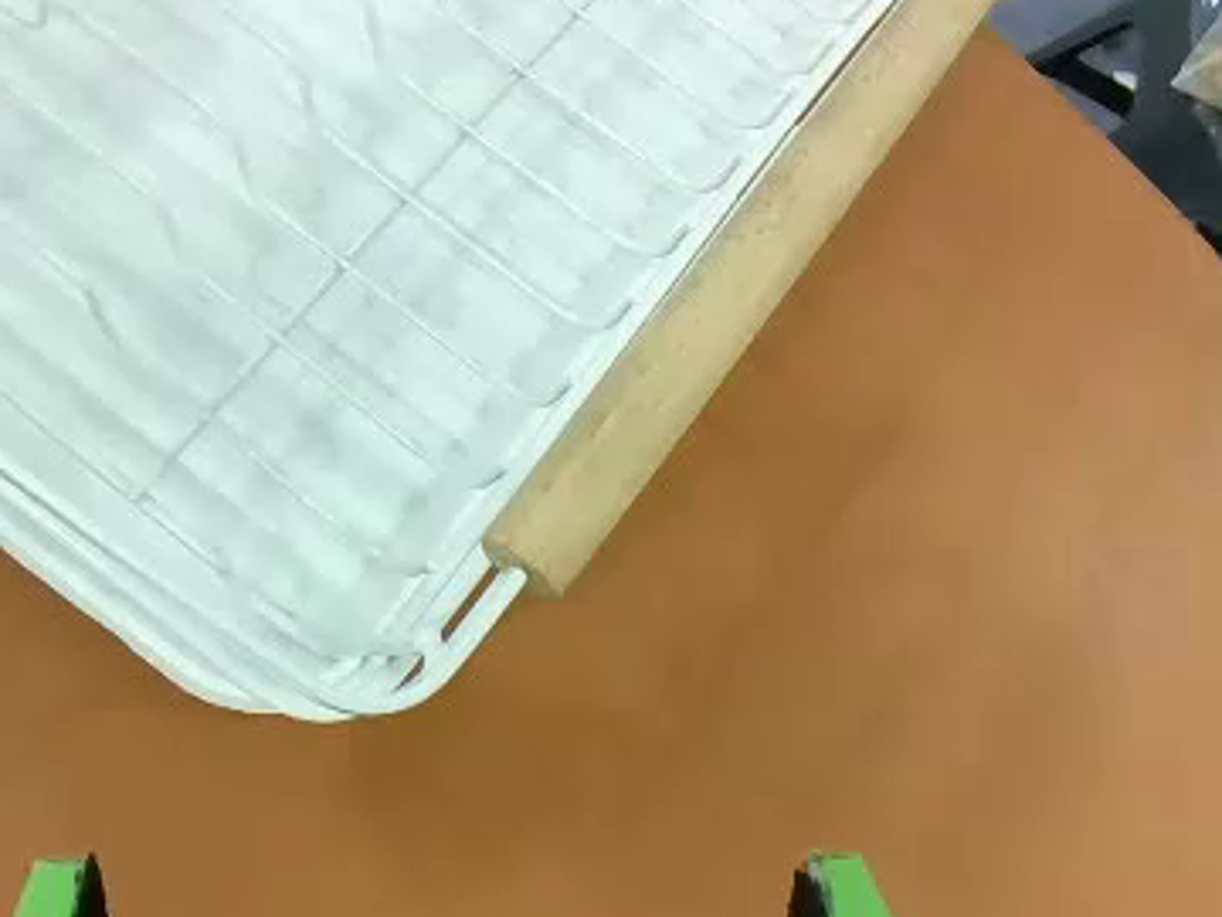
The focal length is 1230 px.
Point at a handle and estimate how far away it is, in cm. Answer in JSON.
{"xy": [690, 344], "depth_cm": 16.3}
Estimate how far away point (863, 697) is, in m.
0.319
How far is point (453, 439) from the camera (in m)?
0.306
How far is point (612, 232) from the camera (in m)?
0.317
